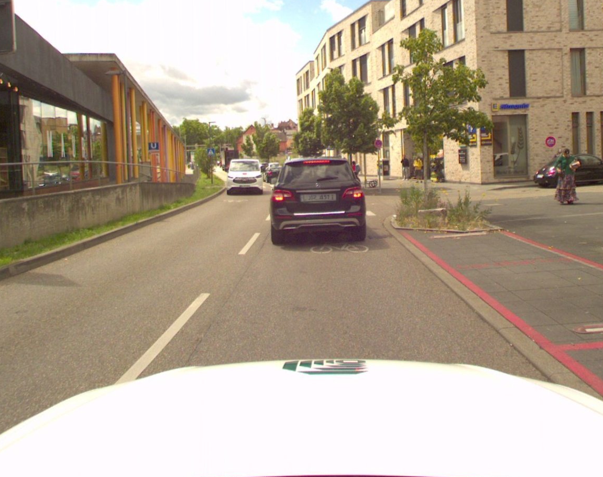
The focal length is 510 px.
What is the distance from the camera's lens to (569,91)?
25.4m

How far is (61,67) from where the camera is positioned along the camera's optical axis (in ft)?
53.1

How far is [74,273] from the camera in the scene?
7741mm

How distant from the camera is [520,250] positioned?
26.2 ft

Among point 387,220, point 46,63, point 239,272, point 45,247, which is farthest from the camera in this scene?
point 46,63

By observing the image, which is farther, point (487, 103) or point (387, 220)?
point (487, 103)

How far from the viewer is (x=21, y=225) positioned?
32.8 feet

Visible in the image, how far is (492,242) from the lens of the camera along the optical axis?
8857mm

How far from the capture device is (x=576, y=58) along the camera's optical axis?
2556 centimetres

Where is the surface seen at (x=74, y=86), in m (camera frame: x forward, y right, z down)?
(18.21, -8.27, -5.48)

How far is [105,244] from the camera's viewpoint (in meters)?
10.5

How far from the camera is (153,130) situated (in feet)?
134

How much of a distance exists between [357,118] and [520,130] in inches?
339

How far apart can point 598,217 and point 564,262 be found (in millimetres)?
4648

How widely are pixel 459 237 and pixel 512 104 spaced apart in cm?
1888

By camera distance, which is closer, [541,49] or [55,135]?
[55,135]

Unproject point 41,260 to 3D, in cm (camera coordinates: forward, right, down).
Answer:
(849, -419, 31)

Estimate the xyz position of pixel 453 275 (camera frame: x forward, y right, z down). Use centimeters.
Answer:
(686, 205, 46)

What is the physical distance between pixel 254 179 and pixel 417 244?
61.5ft

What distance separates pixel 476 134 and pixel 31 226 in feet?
72.2

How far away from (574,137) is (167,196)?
68.5 ft

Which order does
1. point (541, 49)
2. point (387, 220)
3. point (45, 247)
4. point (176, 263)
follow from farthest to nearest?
point (541, 49) → point (387, 220) → point (45, 247) → point (176, 263)

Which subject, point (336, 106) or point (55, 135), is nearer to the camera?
point (55, 135)
